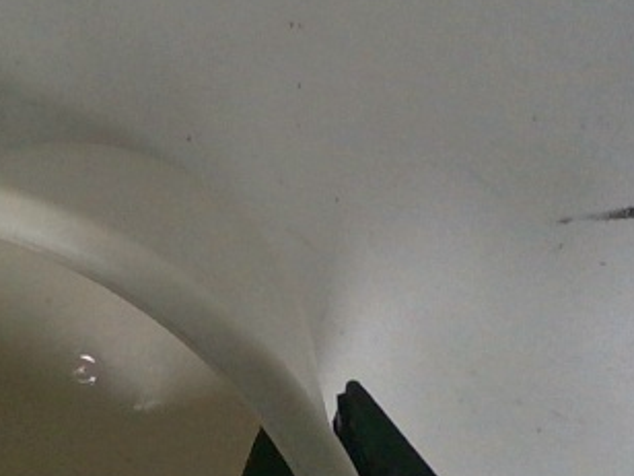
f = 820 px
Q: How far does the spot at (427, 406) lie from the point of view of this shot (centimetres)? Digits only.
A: 16.1
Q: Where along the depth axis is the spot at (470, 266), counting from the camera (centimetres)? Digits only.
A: 15.7
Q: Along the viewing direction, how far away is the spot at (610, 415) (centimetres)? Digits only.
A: 16.1
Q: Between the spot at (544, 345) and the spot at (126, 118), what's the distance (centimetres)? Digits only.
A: 8.9
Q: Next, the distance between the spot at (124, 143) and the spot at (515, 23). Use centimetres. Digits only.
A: 7.5
